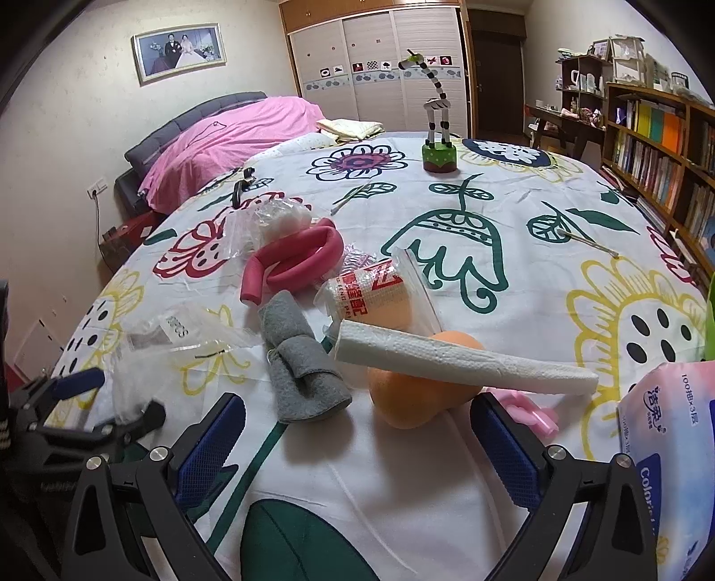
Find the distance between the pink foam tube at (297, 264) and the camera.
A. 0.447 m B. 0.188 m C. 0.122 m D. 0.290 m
B
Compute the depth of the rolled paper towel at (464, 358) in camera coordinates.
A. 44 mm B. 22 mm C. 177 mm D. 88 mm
D
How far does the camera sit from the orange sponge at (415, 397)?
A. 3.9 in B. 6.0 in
A
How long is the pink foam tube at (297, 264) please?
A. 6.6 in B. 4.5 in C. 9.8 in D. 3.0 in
D
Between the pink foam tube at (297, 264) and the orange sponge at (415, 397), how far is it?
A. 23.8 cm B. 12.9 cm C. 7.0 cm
B
